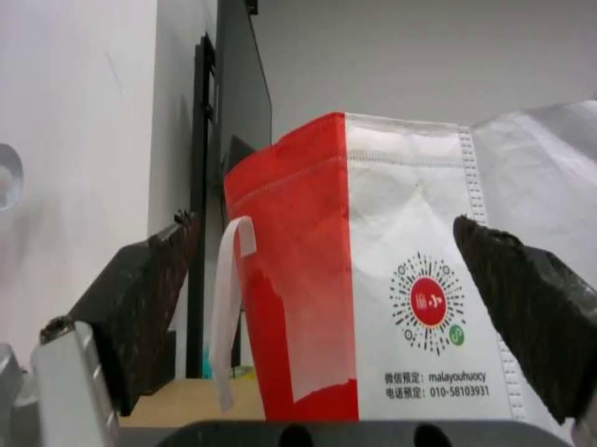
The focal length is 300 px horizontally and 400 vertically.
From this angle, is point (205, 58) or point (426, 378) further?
point (205, 58)

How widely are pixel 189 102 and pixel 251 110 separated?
0.250m

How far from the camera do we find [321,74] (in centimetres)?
221.4

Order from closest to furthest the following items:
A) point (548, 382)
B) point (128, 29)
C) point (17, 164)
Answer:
1. point (548, 382)
2. point (17, 164)
3. point (128, 29)

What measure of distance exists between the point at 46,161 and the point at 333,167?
1.048 metres

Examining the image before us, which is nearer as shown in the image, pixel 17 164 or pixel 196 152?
pixel 17 164

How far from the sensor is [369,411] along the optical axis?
0.167m

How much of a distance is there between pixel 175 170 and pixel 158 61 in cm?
25.8

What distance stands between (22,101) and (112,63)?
0.945 ft

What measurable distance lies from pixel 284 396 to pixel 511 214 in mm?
169

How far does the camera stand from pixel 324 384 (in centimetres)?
17.9

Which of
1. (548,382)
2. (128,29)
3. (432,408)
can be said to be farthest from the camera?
(128,29)

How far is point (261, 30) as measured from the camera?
7.423ft

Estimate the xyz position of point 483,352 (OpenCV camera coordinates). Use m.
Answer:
(0.106, 0.055, 0.173)

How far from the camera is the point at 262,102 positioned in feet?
5.030

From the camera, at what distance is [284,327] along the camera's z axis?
7.87 inches

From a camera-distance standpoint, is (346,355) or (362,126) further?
(362,126)

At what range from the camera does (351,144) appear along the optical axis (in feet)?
0.645

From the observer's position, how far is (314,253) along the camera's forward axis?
0.635 ft

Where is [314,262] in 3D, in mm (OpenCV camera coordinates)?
(9, 18, 193)

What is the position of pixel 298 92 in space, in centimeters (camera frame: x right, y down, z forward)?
(-1.0, -72.9, 220.2)

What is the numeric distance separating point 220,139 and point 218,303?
2.187ft

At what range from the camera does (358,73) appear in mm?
2213
